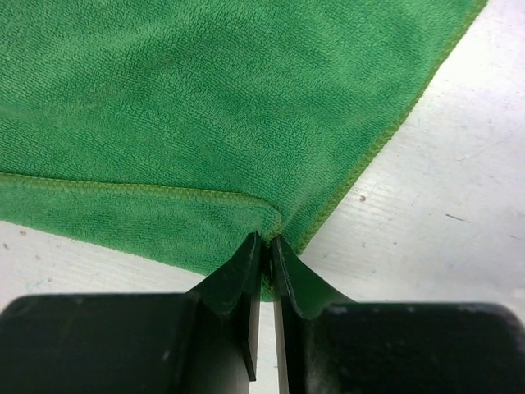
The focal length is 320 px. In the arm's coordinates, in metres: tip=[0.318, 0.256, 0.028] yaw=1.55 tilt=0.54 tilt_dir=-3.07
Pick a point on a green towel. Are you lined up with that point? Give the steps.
Green towel: pixel (172, 129)
Going straight down, the gripper lands at: (267, 232)
Error right in the image ~ -0.043 m
Error up in the image ~ 0.050 m
Image right, in the arm's axes = (cos(yaw), sin(yaw)) = (cos(1.55), sin(1.55)) = (0.021, 1.000)
Image up, in the arm's axes = (-sin(yaw), cos(yaw)) = (-1.000, 0.021)
Move = error right * image right + error up * image up = -0.043 * (0.021, 1.000) + 0.050 * (-1.000, 0.021) = (-0.051, -0.042) m
Target = tip + move = (0.318, 0.256) + (-0.051, -0.042) = (0.267, 0.214) m
Distance to move = sqrt((-0.051)**2 + (-0.042)**2) = 0.066 m
Lined up (within 0.02 m)? 0.066 >= 0.02, so no
